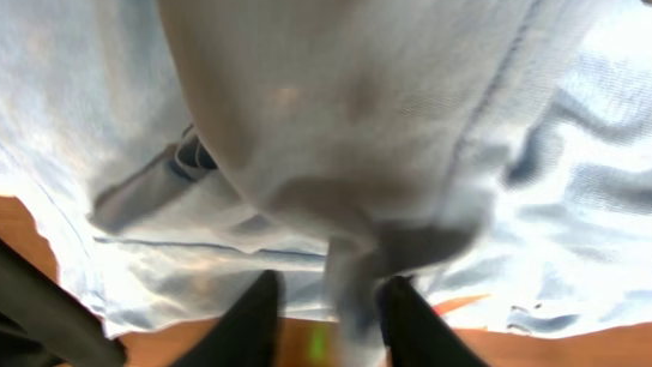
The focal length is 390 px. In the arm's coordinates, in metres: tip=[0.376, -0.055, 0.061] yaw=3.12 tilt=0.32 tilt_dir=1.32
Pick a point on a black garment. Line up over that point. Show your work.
Black garment: pixel (20, 325)
Where the gripper would land: (348, 116)
Error right in the picture ≈ -0.252 m
Error up in the picture ≈ -0.222 m
Picture right, in the arm's axes = (cos(yaw), sin(yaw)) = (cos(3.12), sin(3.12)) = (-1.000, 0.022)
Picture up, in the arm's axes = (-sin(yaw), cos(yaw)) = (-0.022, -1.000)
Move = error right · picture right + error up · picture up = -0.252 · (-1.000, 0.022) + (-0.222) · (-0.022, -1.000) = (0.257, 0.216) m
New position = tip + move = (0.376, -0.055) + (0.257, 0.216) = (0.633, 0.161) m
Length of the move = √(0.257² + 0.216²) = 0.336 m
Lined up before moving (within 0.02 m)? 0.336 ≥ 0.02, so no
